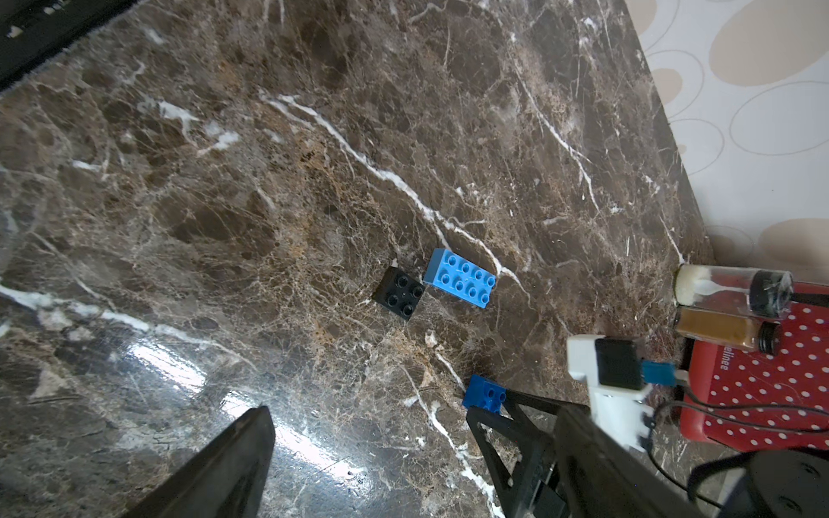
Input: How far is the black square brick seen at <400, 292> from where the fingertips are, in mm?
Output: 144 mm in a straight line.
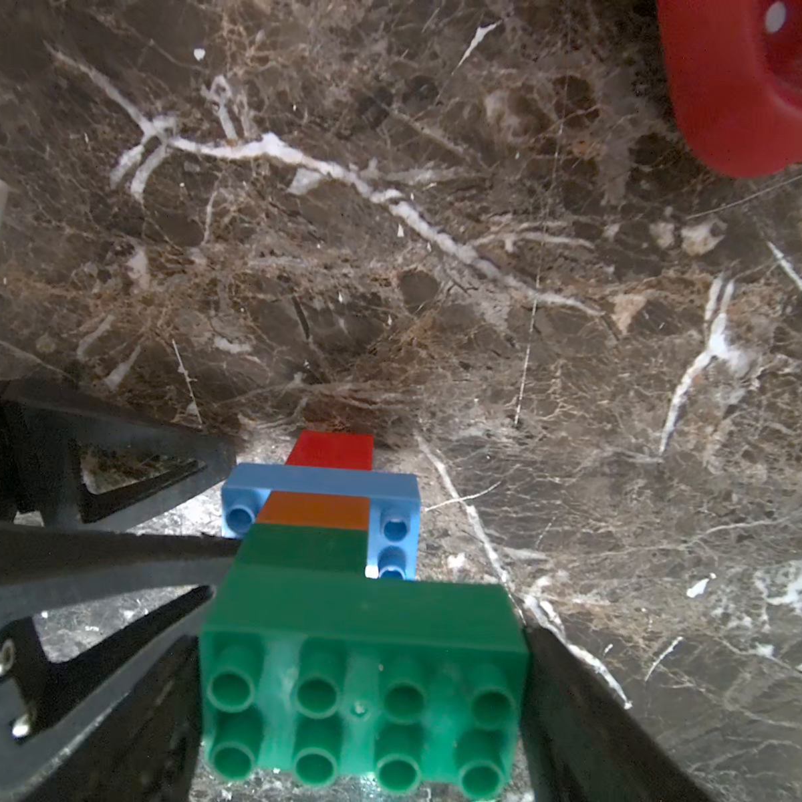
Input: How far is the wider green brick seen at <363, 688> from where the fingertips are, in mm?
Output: 10 mm in a straight line.
